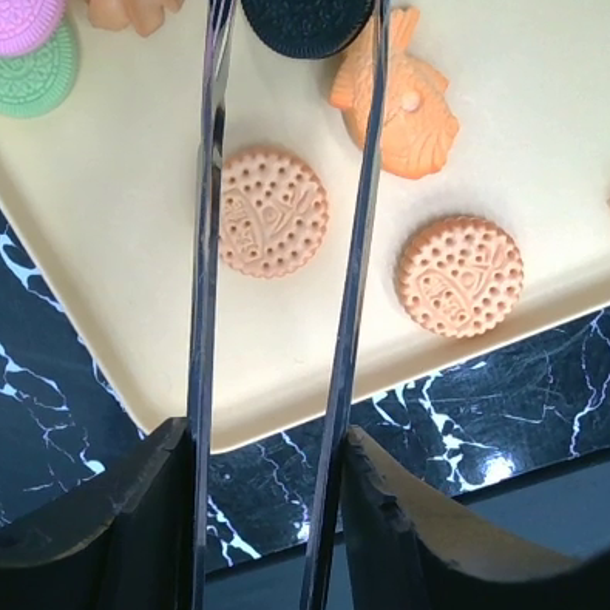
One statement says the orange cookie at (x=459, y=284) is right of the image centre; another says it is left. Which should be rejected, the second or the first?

the second

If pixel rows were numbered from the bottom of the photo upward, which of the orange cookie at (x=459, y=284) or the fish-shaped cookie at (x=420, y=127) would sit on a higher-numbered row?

the fish-shaped cookie

